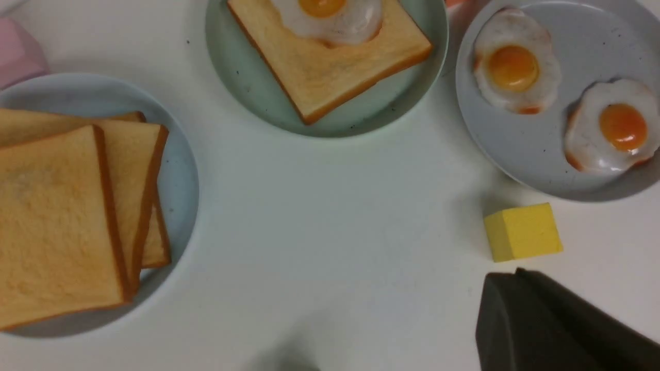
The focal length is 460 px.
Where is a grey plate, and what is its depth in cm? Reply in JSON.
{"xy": [604, 30], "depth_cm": 39.1}
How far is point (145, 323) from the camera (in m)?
0.328
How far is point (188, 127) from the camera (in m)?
0.364
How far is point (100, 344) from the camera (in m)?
0.324
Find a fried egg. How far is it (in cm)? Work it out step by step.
Location: (516, 63)
Edges: (475, 75), (552, 51)
Size in the image = sqrt((552 - 475)^2 + (75 - 51)^2) = 81 px
Real size: about 6.8 cm
Distance from the camera = focal length * real size / size in the image = 460 * 6.8 / 81 = 38.6 cm
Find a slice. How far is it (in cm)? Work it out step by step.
Location: (63, 271)
Edges: (36, 141), (65, 313)
Size in the image = sqrt((65 - 36)^2 + (313 - 141)^2) = 174 px
Real size: about 11.0 cm
Distance from the camera = focal length * real size / size in the image = 460 * 11.0 / 174 = 29.1 cm
